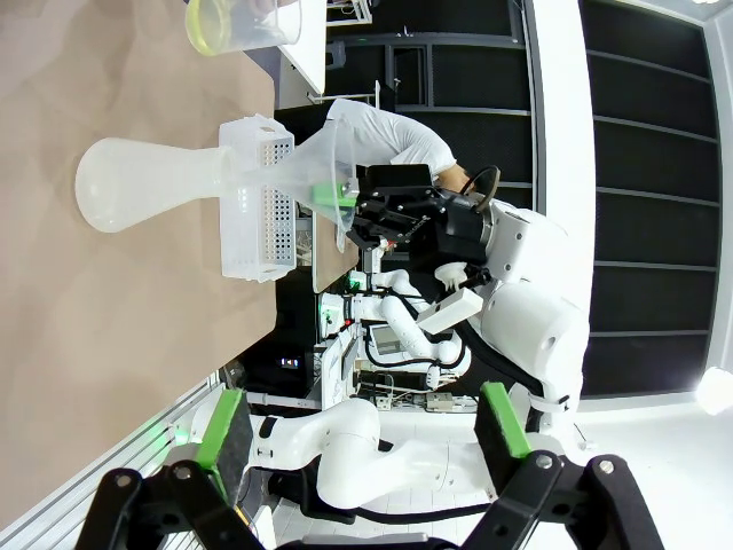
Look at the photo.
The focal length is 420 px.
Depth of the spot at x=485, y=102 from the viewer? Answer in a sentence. Its depth is about 440.3 centimeters.
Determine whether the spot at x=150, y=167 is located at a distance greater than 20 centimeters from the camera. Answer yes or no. Yes.
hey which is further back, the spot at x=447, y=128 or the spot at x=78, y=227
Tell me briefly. Probably the spot at x=447, y=128.
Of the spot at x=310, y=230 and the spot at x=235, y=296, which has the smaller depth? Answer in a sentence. The closer one is the spot at x=235, y=296.
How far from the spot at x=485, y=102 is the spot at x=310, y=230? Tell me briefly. Roughly 352.2 centimeters.
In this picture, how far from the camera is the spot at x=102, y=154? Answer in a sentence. It's roughly 34.8 centimeters from the lens.
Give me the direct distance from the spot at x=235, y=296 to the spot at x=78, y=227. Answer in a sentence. I'd say 40.6 centimeters.
